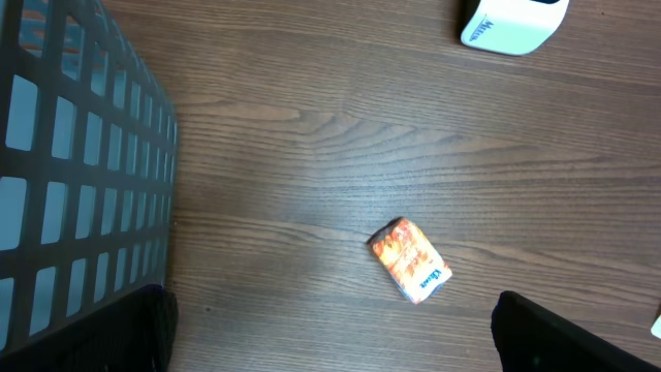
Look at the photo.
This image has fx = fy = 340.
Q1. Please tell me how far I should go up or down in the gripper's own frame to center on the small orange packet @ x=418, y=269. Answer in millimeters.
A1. down: 151

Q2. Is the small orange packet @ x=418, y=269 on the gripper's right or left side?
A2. right

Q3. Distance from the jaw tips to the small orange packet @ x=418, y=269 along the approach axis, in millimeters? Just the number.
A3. 197

